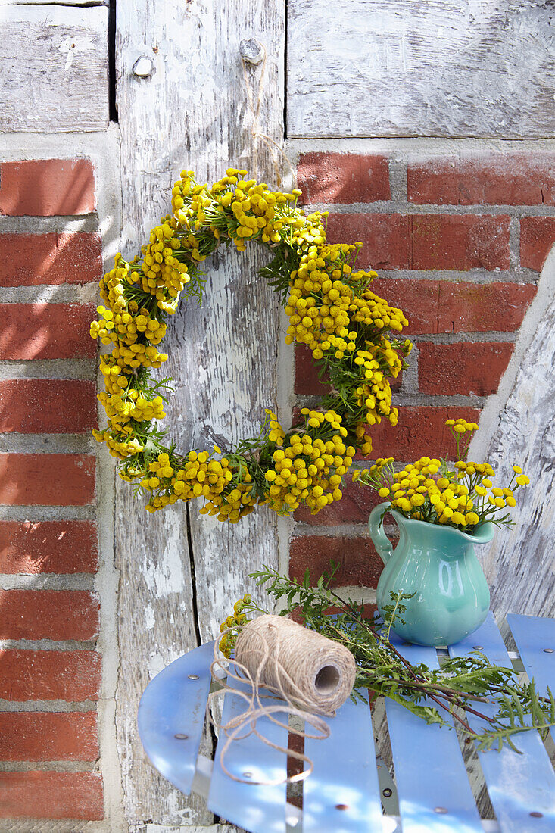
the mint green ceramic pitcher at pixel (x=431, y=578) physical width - 4.6 inches
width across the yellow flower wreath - 12.0 inches
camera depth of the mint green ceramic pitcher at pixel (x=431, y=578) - 29.1 inches
